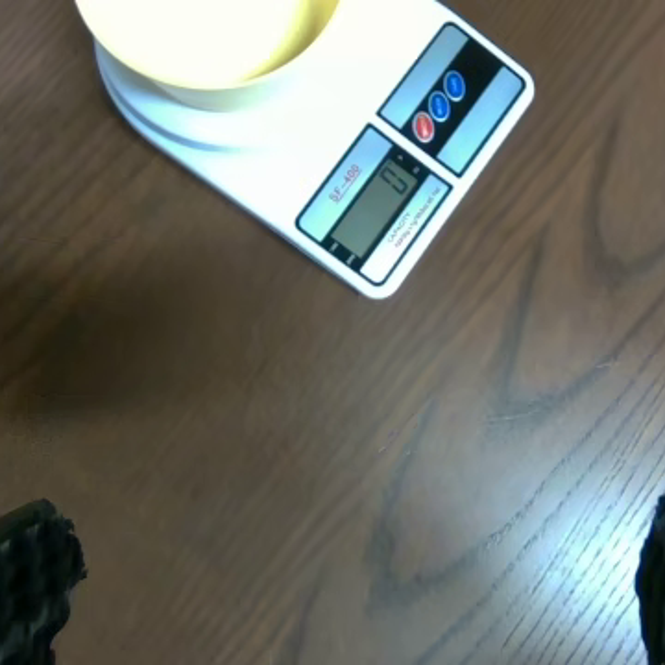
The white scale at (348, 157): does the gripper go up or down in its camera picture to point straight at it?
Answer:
up
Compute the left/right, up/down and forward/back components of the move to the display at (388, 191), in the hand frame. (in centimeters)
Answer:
right: 1.3, up: 0.1, forward: 24.0
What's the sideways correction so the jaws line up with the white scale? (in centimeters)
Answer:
left: 0.8
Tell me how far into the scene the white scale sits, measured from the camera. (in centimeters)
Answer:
30.8
